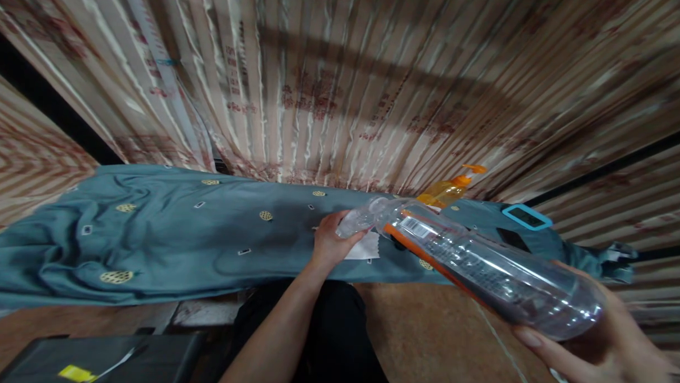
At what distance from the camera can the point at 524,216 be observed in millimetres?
751

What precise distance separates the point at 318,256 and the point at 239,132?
0.811 meters

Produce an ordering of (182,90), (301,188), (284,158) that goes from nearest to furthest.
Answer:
(301,188) → (182,90) → (284,158)

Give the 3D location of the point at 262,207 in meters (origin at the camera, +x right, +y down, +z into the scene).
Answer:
(-0.210, 0.056, 0.477)

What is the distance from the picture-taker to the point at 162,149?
0.923 meters

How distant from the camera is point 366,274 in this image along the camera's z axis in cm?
39.8

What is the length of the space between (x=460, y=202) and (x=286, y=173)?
862 millimetres

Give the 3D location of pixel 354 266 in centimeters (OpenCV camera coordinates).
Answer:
(3.2, 22.8, 40.1)

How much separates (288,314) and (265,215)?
28.9cm

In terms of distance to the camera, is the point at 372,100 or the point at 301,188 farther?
the point at 372,100

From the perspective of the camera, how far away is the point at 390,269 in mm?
425

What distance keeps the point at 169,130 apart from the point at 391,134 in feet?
3.325

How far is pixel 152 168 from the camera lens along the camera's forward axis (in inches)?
18.07

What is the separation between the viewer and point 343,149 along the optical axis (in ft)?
2.925

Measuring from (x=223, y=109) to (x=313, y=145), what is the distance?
0.400 meters

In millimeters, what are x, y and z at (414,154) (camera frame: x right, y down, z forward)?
(379, -249, 909)

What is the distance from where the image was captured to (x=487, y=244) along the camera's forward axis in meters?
0.179

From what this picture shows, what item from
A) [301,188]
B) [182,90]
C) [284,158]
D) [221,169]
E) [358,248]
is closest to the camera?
[358,248]

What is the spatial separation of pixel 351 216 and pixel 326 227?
7.4 cm

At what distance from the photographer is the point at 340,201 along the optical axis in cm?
56.3

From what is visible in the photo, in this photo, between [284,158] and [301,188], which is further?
[284,158]

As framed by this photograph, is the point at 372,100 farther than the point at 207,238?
Yes

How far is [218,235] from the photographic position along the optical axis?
0.385 meters
